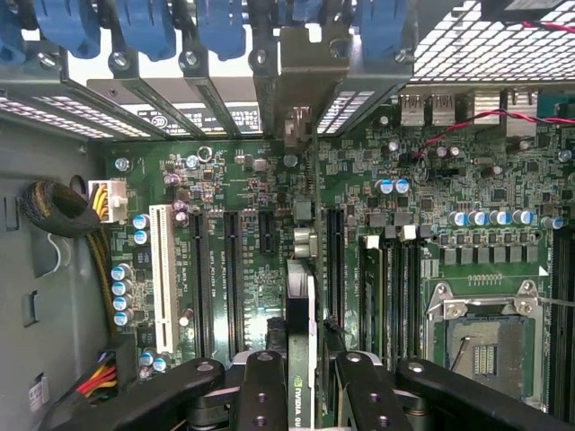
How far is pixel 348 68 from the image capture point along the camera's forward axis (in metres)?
0.10

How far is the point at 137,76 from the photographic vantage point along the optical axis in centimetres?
10.4

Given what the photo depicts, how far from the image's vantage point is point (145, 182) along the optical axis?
0.691 feet

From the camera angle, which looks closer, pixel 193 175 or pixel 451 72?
pixel 451 72

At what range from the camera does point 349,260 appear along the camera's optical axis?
21.7cm

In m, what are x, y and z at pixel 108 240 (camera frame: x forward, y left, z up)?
(0.210, 0.107, -0.012)

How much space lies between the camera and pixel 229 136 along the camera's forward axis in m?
0.20

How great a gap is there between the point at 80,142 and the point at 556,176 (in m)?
0.28

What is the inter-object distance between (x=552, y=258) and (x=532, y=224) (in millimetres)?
26

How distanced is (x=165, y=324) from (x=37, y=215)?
0.09 m

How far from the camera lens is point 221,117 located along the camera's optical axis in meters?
0.16

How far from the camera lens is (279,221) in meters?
0.21

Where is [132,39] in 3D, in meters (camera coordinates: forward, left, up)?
(0.091, 0.040, 0.047)

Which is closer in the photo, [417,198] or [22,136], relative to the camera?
[22,136]

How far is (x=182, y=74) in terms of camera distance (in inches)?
4.14

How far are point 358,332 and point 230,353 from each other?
8.0 centimetres

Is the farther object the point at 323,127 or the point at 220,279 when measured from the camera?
the point at 220,279
